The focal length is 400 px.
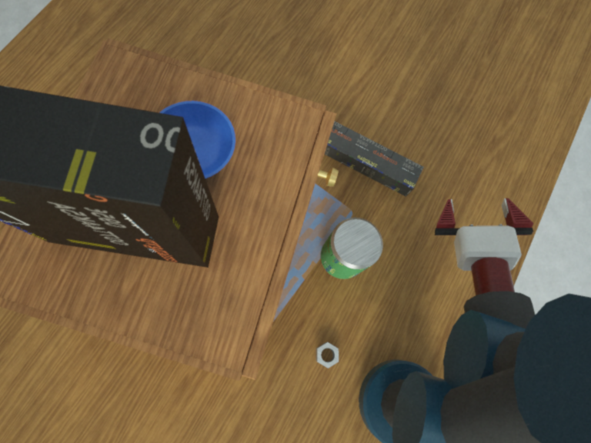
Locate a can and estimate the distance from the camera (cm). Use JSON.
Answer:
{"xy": [351, 248], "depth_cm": 55.7}

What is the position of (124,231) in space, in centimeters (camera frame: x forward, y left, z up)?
(29.8, 12.6, -0.8)

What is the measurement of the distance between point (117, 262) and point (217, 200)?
0.388 feet

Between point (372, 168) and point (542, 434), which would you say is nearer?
point (542, 434)

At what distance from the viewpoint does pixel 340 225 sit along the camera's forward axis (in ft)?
1.853

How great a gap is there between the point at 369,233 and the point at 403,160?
0.184 meters

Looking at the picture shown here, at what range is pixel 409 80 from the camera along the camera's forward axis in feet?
2.528

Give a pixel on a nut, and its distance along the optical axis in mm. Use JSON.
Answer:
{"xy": [334, 358], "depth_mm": 606}

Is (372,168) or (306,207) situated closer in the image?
(306,207)

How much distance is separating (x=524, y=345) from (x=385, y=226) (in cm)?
41.5

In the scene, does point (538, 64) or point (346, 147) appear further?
point (538, 64)

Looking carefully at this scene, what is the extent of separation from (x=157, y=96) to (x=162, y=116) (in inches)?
10.19

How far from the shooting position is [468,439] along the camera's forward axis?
354 millimetres

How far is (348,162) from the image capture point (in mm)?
696

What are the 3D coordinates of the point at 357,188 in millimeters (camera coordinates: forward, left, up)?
(701, -108, 57)

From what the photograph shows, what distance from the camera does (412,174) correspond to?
67.5 cm

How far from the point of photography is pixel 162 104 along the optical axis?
0.459 meters

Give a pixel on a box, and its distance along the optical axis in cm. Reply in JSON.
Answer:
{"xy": [372, 159], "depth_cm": 67.7}

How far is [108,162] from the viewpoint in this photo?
22.0cm

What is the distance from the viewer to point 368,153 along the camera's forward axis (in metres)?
0.679
